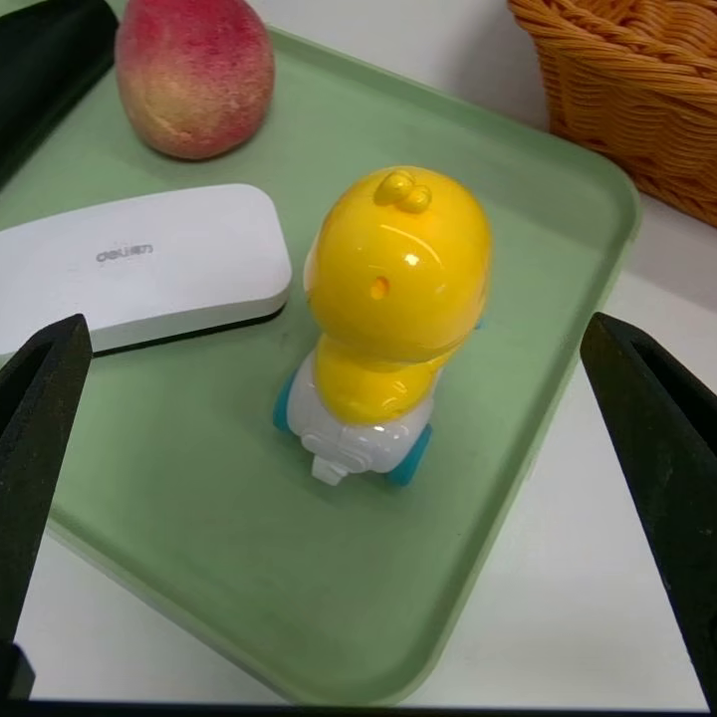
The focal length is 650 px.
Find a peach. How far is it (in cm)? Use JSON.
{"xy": [190, 51], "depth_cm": 26.5}
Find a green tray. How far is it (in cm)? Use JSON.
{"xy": [310, 574], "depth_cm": 23.3}
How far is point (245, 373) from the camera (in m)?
0.27
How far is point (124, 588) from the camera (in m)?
0.23
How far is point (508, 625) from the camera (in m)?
0.23
